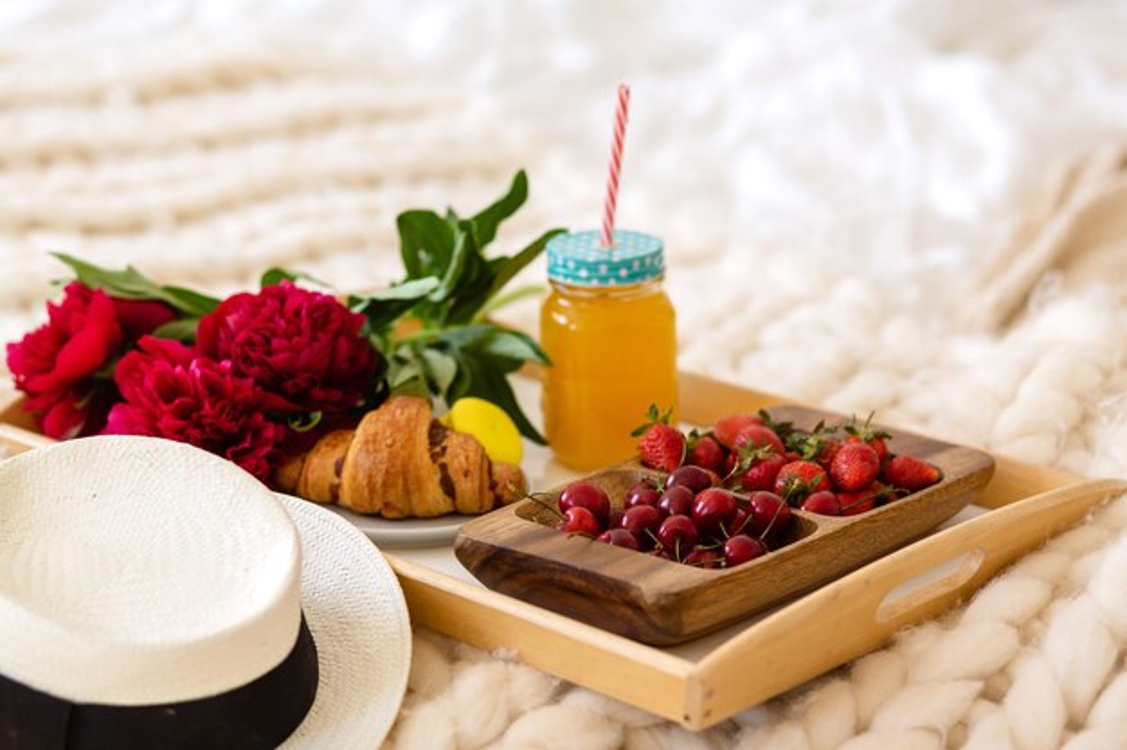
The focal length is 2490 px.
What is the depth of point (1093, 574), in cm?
128.2
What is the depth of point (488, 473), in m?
1.369
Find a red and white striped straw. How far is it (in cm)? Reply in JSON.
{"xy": [614, 164], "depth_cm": 143.7}
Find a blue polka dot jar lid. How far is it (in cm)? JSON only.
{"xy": [605, 261], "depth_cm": 141.5}
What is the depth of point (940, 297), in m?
1.865
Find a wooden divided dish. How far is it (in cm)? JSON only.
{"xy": [703, 590], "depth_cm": 118.3}
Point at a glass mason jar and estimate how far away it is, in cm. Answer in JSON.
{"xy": [605, 346], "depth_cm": 143.9}
